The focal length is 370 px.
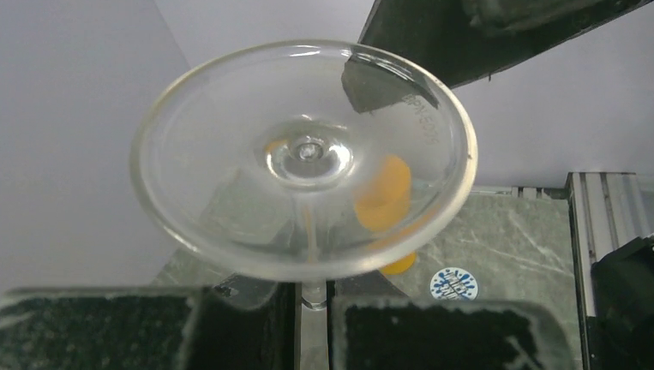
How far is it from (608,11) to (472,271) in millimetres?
492

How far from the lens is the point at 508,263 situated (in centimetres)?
53.6

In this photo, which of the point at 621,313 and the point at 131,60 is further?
the point at 131,60

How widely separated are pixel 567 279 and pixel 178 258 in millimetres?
673

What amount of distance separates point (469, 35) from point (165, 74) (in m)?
0.722

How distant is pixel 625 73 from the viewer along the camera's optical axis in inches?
19.03

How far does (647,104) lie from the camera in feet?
1.647

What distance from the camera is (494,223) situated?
1.952ft

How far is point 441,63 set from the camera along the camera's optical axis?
4.41 inches

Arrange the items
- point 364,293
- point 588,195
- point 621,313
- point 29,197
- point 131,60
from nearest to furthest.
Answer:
point 364,293 < point 621,313 < point 29,197 < point 588,195 < point 131,60

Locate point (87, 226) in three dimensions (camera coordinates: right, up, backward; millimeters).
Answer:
(-390, -67, -606)

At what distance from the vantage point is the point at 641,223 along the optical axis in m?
0.520

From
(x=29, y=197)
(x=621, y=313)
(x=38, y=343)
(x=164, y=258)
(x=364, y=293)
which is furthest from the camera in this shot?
(x=164, y=258)

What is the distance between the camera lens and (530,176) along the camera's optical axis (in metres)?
0.656

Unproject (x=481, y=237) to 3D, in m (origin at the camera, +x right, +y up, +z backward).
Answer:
(0.246, -0.084, -0.582)

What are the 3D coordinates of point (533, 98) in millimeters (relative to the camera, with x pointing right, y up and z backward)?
(315, 133, -551)

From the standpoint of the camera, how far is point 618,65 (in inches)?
18.89

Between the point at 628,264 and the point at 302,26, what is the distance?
540 millimetres

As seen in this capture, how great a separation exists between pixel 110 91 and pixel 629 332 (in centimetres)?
78.7

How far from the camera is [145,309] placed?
3.4 cm

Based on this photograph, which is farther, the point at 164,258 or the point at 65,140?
the point at 164,258

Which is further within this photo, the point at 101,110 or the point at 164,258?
the point at 164,258

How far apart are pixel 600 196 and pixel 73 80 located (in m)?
0.844
